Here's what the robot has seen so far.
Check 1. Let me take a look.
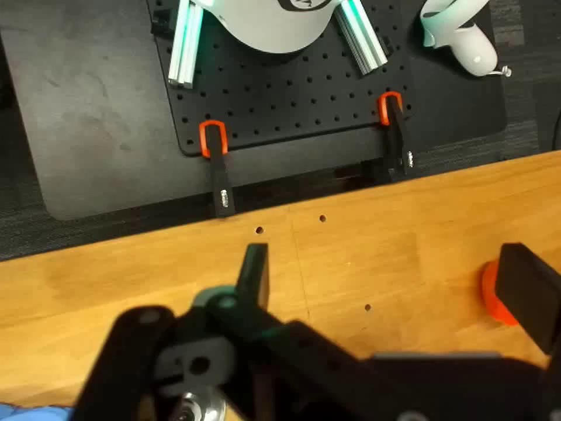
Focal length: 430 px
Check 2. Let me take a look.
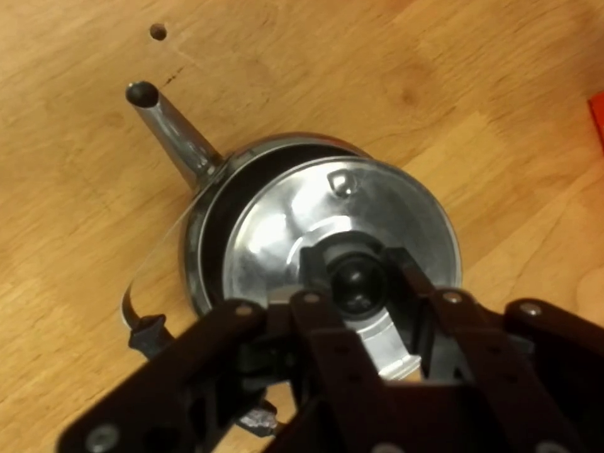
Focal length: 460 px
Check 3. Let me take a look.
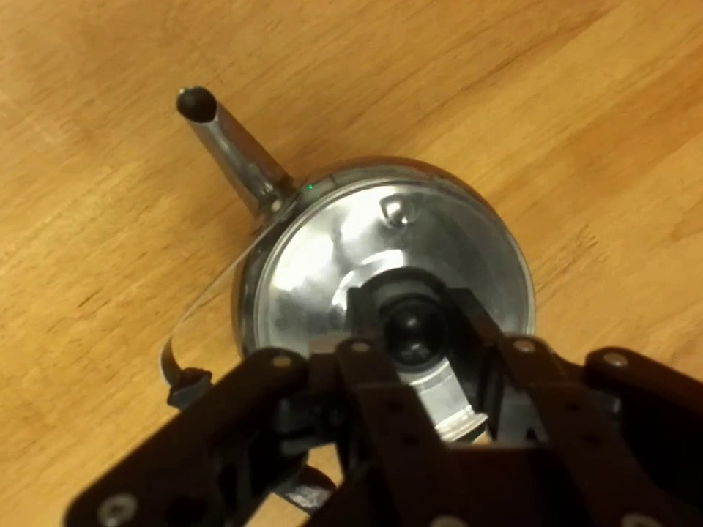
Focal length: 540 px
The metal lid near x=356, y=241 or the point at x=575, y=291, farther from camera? Looks like the point at x=575, y=291.
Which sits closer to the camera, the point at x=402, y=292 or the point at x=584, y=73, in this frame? Going with the point at x=402, y=292.
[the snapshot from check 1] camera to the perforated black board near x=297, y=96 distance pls It's about 53 centimeters away.
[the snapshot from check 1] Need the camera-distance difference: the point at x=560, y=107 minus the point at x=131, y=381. It's 159 centimeters farther away.
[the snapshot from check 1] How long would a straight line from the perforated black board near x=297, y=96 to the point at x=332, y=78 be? Around 5 centimeters, point to point.
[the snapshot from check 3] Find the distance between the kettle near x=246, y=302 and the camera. 17 centimeters or so.
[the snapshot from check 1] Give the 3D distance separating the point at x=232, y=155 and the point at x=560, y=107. It comes to 171 centimeters.
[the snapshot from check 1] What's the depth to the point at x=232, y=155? Around 51 centimeters.
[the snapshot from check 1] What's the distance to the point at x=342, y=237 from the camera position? Around 54 centimeters.
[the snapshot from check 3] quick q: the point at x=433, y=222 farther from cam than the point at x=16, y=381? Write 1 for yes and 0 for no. 0
